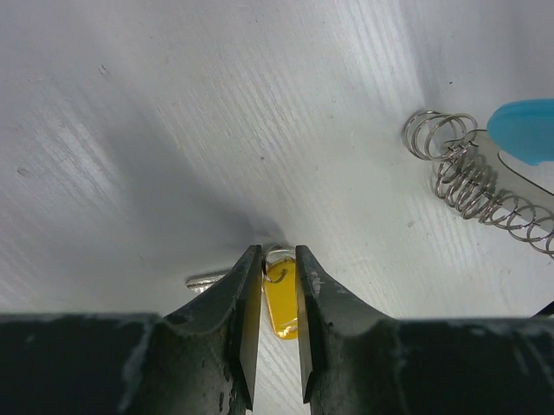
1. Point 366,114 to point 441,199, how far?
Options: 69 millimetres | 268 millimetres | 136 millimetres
69 millimetres
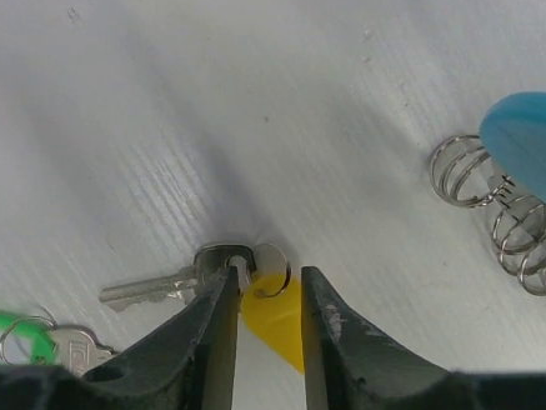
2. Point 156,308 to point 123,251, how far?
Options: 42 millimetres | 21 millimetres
21 millimetres
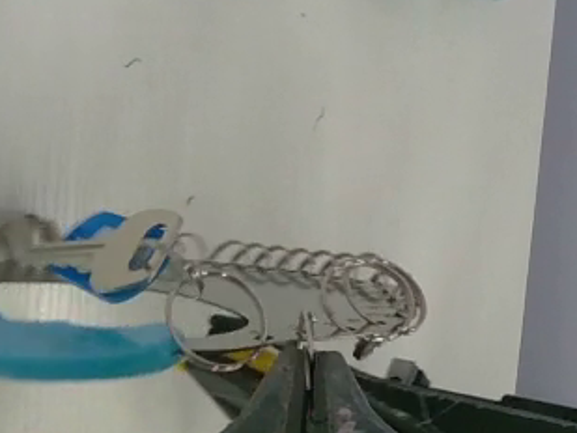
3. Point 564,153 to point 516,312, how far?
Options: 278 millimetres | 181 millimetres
181 millimetres
